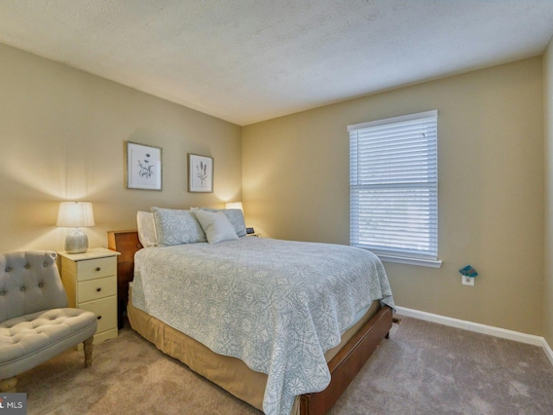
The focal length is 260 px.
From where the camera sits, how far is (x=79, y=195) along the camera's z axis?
260 cm

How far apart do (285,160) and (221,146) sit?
3.41 feet

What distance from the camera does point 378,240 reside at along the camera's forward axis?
3.21 m

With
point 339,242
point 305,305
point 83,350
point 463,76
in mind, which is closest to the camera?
point 305,305

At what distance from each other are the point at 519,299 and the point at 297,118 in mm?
3208

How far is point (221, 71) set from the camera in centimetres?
265

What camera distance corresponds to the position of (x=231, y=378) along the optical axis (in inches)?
64.8

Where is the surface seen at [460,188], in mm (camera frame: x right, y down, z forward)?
(1859, -192, 2725)

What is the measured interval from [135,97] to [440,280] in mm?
3945

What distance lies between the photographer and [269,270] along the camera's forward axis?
165cm

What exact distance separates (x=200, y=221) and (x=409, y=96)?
2.72 m

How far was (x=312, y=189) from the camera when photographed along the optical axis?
12.3 feet

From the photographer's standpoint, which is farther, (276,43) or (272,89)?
(272,89)

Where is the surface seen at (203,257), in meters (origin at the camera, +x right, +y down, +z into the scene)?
(-0.57, 0.39, 2.07)

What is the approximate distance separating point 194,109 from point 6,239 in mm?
2500

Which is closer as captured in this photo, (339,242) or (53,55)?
(53,55)

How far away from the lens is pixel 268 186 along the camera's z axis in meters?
4.19

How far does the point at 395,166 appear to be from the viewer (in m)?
3.08

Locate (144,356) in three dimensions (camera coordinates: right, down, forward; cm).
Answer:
(-108, 122, 214)

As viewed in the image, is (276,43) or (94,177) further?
(94,177)

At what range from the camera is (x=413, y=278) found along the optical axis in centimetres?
299

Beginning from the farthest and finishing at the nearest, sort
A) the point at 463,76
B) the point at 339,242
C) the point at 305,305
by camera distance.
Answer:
the point at 339,242, the point at 463,76, the point at 305,305

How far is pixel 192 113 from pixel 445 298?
12.5 feet
